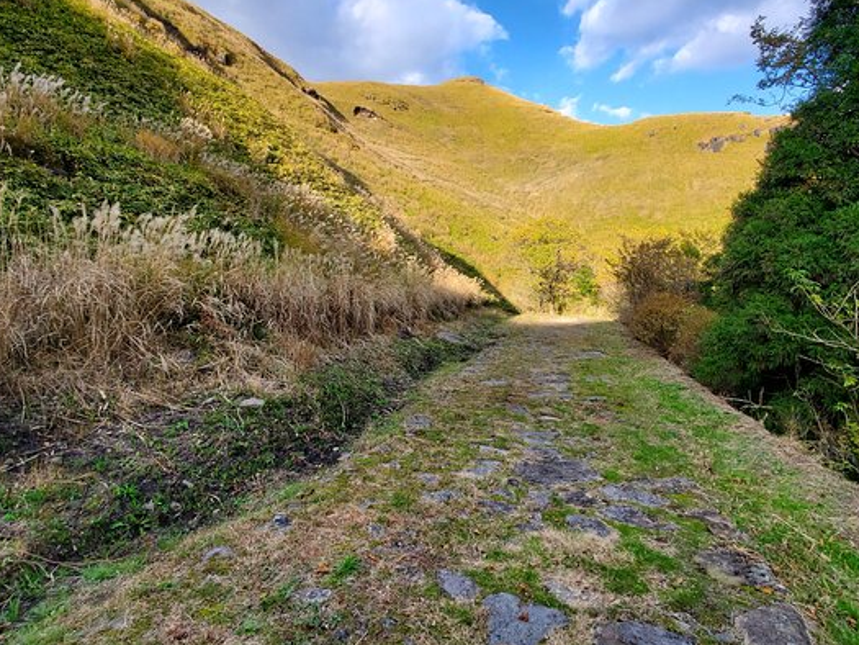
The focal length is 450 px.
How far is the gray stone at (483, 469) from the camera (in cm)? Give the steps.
Edges: (460, 476), (501, 462)
True size: about 29.3 cm
Apparent size = sqrt((501 - 460)^2 + (476 - 462)^2) = 43 px
Depth = focal length * true size / apparent size = 450 * 29.3 / 43 = 306.6 cm
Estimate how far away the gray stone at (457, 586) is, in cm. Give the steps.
Edges: (436, 575), (477, 595)
True size: about 18.6 cm
Apparent size = sqrt((477 - 436)^2 + (595 - 575)^2) = 46 px
Depth = focal length * true size / apparent size = 450 * 18.6 / 46 = 182.0 cm
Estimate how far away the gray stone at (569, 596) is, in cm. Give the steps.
Edges: (544, 583), (601, 605)
True size: about 24.6 cm
Apparent size = sqrt((601 - 544)^2 + (605 - 583)^2) = 61 px
Depth = focal length * true size / apparent size = 450 * 24.6 / 61 = 181.5 cm
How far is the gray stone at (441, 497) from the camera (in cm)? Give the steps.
Edges: (425, 498), (455, 493)
True size: about 17.6 cm
Apparent size = sqrt((455 - 425)^2 + (498 - 493)^2) = 30 px
Depth = focal length * true size / apparent size = 450 * 17.6 / 30 = 264.0 cm
